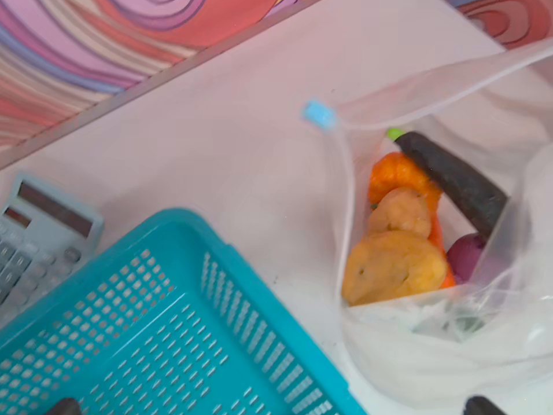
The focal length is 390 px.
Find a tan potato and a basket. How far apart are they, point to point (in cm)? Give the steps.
Tan potato: at (397, 266), depth ≈ 32.2 cm
Basket: at (201, 382), depth ≈ 37.8 cm
Offset in the image plane ≈ 20.8 cm
Depth offset = 37.8 − 32.2 = 5.6 cm
Total distance = √(offset in the image plane² + depth offset²) = √(20.8² + 5.6²) = 21.5 cm
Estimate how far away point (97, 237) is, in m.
0.405
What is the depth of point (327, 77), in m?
0.553
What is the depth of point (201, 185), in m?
0.472
